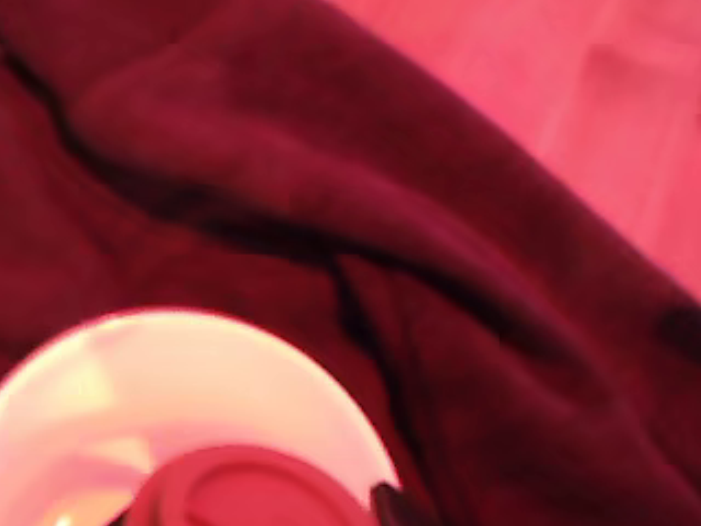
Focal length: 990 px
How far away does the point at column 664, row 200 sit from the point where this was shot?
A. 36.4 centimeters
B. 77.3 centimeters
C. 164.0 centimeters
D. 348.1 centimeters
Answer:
A
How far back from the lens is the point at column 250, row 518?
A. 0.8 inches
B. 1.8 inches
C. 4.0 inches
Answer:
C
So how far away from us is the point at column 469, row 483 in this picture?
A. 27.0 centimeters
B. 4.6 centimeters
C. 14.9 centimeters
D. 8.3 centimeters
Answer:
A
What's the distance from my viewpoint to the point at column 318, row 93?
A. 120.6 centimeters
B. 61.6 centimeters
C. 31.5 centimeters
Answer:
C
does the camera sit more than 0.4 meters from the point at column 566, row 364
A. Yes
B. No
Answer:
B
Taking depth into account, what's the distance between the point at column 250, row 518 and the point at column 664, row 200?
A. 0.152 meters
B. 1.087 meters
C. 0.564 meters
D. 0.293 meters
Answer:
D
